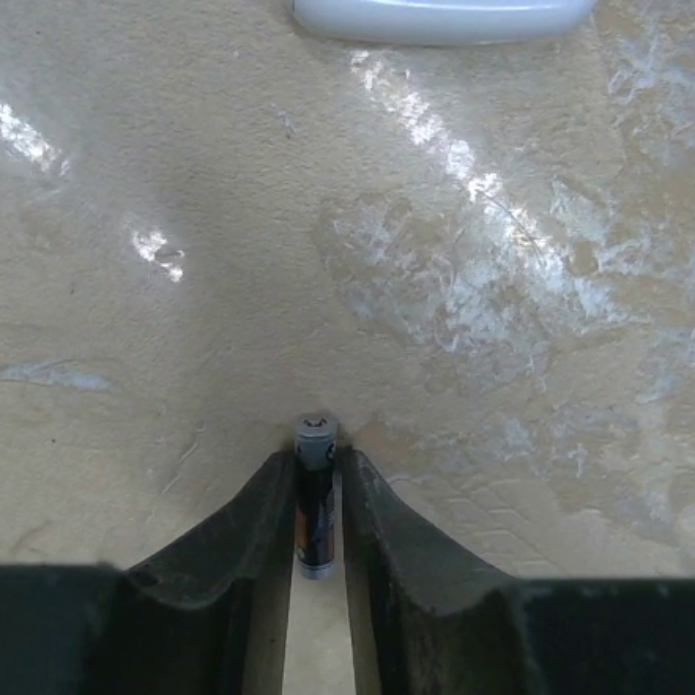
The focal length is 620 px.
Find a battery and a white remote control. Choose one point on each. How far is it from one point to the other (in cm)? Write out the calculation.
Battery: at (315, 432), depth ≈ 14.5 cm
White remote control: at (393, 24), depth ≈ 9.9 cm
Difference in the image plane ≈ 7.0 cm
Depth difference = 14.5 − 9.9 = 4.6 cm
Straight-line distance = √(difference in the image plane² + depth difference²) = √(7.0² + 4.6²) = 8.4 cm
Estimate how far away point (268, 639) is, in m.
0.082
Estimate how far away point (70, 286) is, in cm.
12.9
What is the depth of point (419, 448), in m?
0.152
